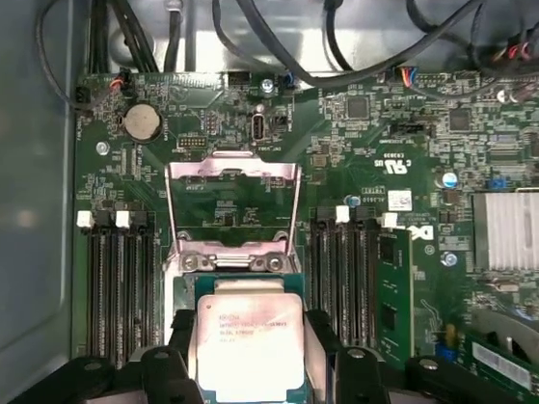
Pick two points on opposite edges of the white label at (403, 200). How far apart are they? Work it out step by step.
Actual size ~ 1.4 cm
Endpoints: (388, 200), (412, 200)
Size in the image = 412 - 388 = 24 px
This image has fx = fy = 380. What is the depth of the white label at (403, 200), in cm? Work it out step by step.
Distance = focal length * actual size / size in the image = 380 * 1.4 / 24 = 22.2 cm
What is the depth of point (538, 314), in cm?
20.8
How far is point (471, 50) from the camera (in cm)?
21.4
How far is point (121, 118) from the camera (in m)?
0.213
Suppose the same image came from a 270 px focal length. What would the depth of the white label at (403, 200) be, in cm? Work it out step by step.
Distance = focal length * actual size / size in the image = 270 * 1.4 / 24 = 15.8 cm
